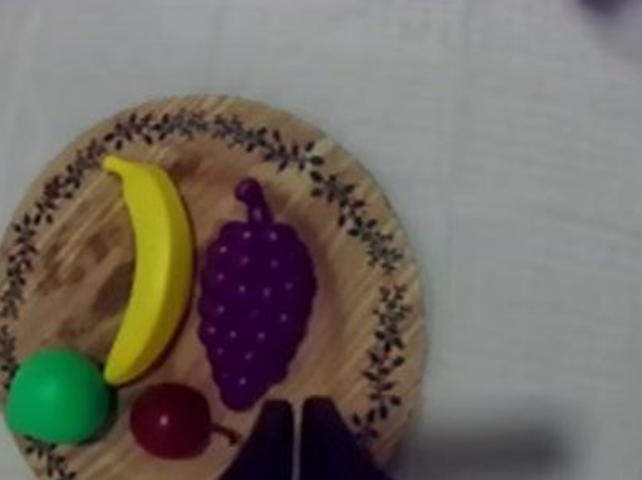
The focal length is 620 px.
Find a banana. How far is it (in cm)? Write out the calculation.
Location: (152, 203)
Endpoints: (148, 165), (148, 368)
Span in pixels = 368 − 165 = 203 px
Real span ≈ 13.5 cm
Distance from the camera = focal length × real span / span in pixels = 620 × 13.5 / 203 = 41.2 cm
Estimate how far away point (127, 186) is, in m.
0.40
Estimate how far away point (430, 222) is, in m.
0.38
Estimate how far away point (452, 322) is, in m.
0.37
